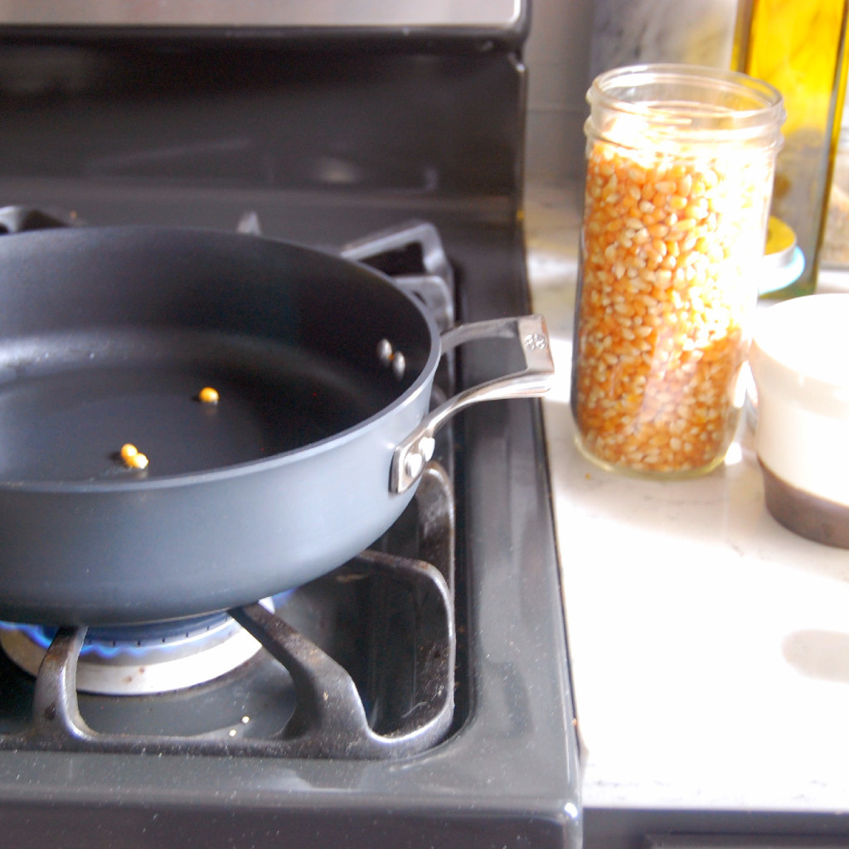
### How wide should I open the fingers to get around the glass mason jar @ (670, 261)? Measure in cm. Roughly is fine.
7 cm

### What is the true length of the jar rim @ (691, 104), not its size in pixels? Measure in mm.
86 mm

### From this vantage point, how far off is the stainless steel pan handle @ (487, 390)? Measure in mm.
567 mm

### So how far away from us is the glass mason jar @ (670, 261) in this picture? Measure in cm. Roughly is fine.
61 cm

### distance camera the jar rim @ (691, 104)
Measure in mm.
657 mm

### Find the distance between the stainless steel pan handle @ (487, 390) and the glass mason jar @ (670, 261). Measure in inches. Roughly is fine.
4 in

